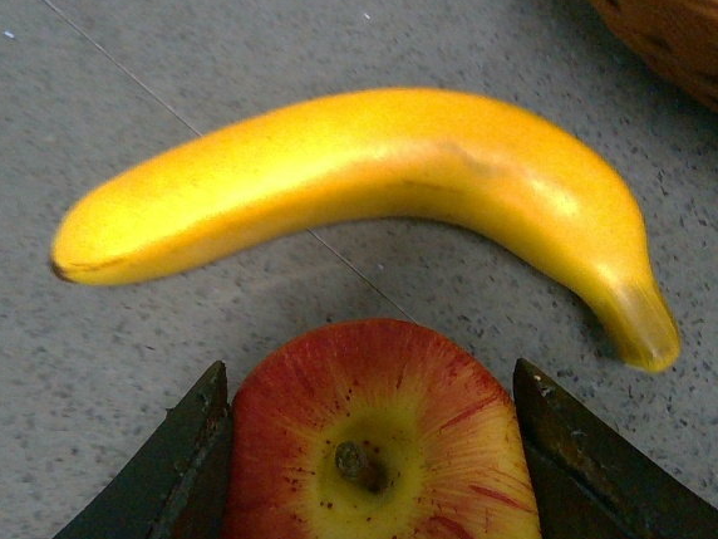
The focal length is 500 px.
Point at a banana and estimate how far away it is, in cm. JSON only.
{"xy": [468, 161], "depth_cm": 14.2}
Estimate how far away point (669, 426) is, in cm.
14.2
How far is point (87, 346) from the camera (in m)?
0.177
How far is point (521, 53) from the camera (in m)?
0.201
